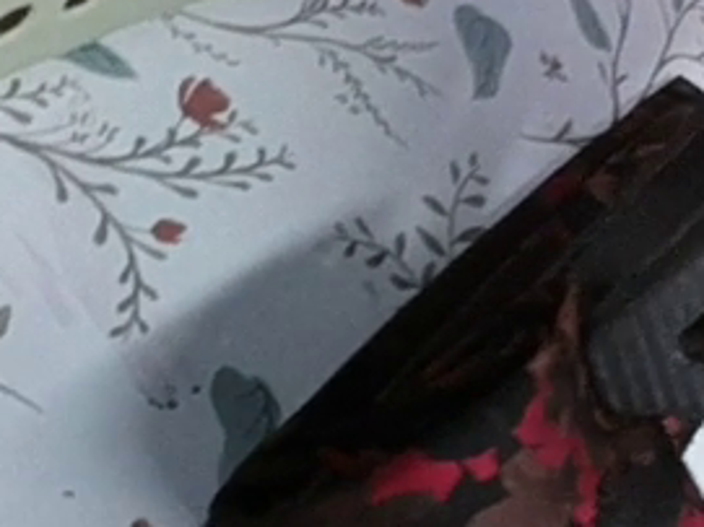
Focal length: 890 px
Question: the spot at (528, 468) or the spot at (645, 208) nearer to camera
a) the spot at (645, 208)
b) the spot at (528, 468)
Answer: b) the spot at (528, 468)

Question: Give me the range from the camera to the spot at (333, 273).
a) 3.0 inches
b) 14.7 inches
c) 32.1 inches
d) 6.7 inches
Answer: d) 6.7 inches

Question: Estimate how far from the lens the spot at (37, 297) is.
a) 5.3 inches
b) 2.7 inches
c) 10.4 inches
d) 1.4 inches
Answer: a) 5.3 inches

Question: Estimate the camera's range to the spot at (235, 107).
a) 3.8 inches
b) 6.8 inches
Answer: b) 6.8 inches

